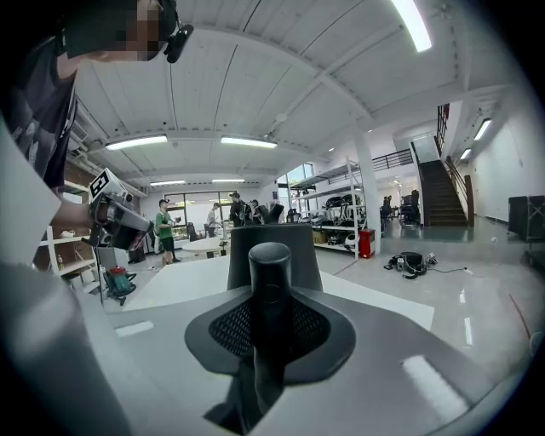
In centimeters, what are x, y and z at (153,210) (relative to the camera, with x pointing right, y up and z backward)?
(-469.6, 42.2, -395.3)

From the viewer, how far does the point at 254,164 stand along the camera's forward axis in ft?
13.634

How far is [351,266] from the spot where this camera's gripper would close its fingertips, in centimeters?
229.4

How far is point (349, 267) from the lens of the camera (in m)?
1.863

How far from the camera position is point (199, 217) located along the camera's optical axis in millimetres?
4805

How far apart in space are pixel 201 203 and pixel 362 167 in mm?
5439

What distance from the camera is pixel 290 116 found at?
6.711ft

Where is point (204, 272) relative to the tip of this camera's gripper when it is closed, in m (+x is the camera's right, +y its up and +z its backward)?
(-0.278, -0.161, -0.370)

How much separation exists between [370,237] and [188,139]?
3.912 m

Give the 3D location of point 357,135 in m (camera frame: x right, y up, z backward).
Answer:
(1.802, 1.847, -2.175)

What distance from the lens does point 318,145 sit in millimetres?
3138

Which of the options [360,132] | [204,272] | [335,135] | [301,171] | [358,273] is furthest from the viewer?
[301,171]

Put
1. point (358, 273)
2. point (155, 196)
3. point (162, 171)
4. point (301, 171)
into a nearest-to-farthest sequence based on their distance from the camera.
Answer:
1. point (358, 273)
2. point (162, 171)
3. point (155, 196)
4. point (301, 171)

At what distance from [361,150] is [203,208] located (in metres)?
5.493

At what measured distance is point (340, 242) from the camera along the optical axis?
2.685m

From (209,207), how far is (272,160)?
311.6cm

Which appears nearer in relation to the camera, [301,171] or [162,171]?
[162,171]

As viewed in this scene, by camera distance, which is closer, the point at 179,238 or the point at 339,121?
the point at 339,121

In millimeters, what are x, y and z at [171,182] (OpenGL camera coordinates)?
(-3372, 1287, -3508)

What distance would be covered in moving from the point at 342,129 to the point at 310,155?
1.172m

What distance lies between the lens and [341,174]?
2.851m

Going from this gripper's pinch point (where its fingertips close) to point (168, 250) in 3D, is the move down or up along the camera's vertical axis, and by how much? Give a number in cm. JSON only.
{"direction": "down", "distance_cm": 71.0}

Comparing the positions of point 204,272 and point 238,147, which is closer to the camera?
point 204,272

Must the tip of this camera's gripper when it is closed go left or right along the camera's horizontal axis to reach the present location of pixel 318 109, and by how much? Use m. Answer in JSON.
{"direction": "right", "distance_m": 0.829}

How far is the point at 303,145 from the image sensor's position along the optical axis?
3208 mm

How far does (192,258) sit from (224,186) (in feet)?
10.510

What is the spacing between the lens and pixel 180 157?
2790mm
